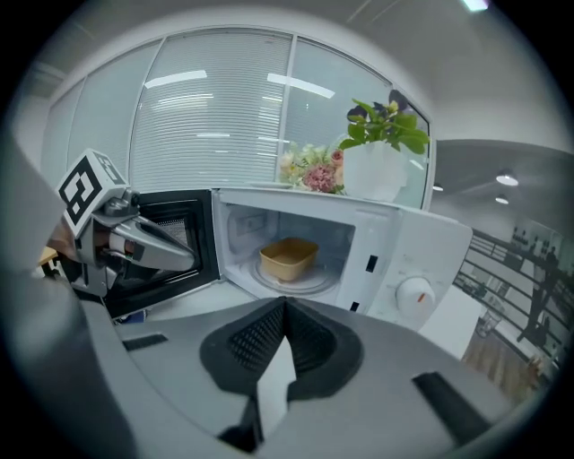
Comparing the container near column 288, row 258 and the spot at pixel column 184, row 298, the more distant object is the container near column 288, row 258.
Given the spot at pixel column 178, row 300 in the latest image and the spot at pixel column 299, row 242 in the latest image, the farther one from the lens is the spot at pixel column 299, row 242 in the latest image.
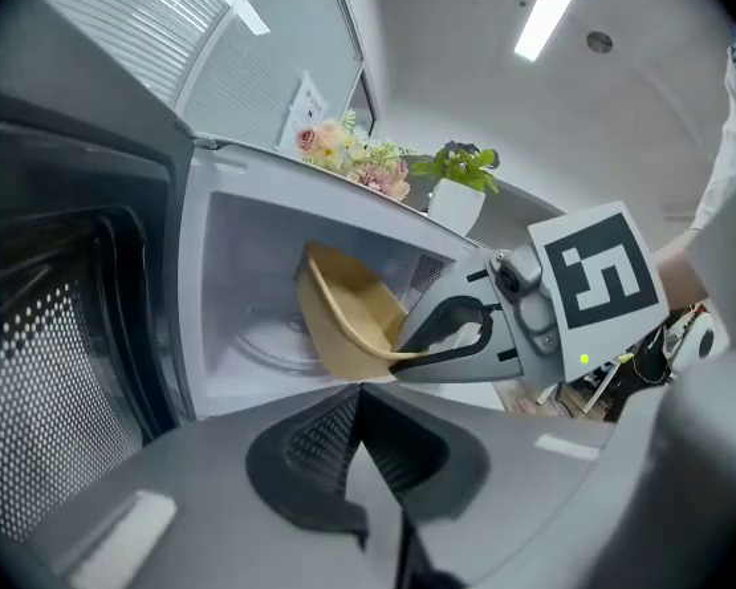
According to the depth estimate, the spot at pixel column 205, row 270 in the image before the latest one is 29.5 cm from the camera.
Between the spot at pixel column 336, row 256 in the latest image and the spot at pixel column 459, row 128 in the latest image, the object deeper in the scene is the spot at pixel column 459, row 128 in the latest image.
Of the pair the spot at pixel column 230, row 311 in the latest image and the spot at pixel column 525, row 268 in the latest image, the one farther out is the spot at pixel column 230, row 311 in the latest image.
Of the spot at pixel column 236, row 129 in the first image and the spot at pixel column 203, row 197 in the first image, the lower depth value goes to the spot at pixel column 203, row 197 in the first image.
